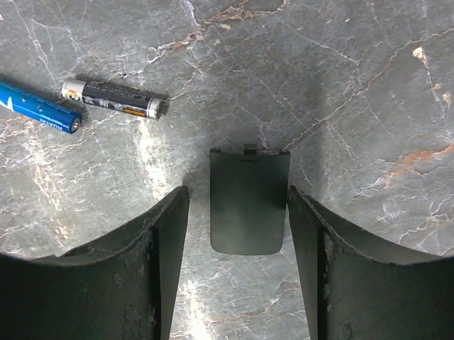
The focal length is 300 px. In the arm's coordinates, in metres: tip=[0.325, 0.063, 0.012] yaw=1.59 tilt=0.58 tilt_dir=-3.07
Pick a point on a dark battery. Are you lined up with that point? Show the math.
Dark battery: at (124, 99)
Where the gripper would land: (237, 193)
Gap right in the picture ≈ -0.048 m
Gap up in the picture ≈ 0.048 m
Picture right, in the arm's axes = (cos(yaw), sin(yaw)) = (cos(1.59), sin(1.59)) = (-0.019, 1.000)
Picture up, in the arm's axes = (-sin(yaw), cos(yaw)) = (-1.000, -0.019)
Move = gap right × picture right + gap up × picture up = -0.048 × (-0.019, 1.000) + 0.048 × (-1.000, -0.019) = (-0.047, -0.049) m
Goal = tip + move = (0.325, 0.063) + (-0.047, -0.049) = (0.278, 0.014) m
Distance to move = √((-0.047)² + (-0.049)²) = 0.068 m
Lined up (within 0.02 m)? 0.068 ≥ 0.02, so no
